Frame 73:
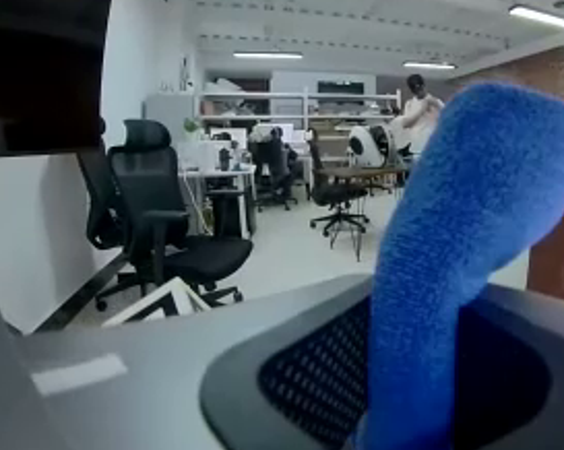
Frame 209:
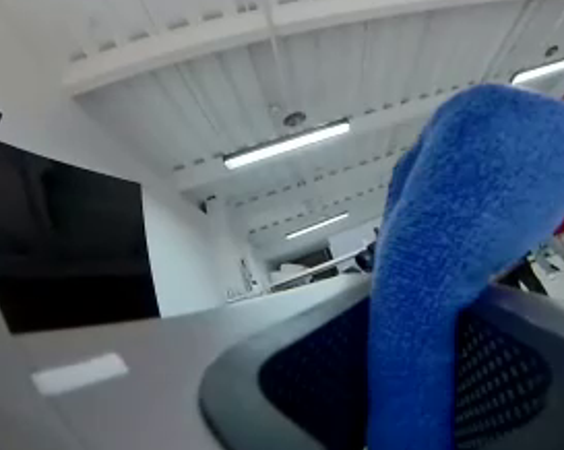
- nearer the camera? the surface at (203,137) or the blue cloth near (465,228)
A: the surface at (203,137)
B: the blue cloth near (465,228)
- B
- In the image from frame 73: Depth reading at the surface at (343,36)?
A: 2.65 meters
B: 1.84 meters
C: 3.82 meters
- C
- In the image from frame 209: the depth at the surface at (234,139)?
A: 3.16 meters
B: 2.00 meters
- A
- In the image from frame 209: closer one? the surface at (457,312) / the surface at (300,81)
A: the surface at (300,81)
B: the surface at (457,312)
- B
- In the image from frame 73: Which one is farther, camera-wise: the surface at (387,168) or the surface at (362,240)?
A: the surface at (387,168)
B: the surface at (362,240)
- B
